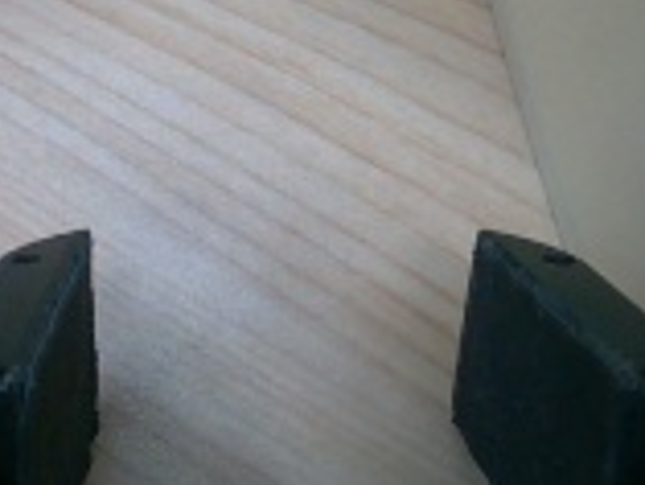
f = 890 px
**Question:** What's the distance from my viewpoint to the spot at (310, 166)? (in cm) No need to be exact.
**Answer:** 13

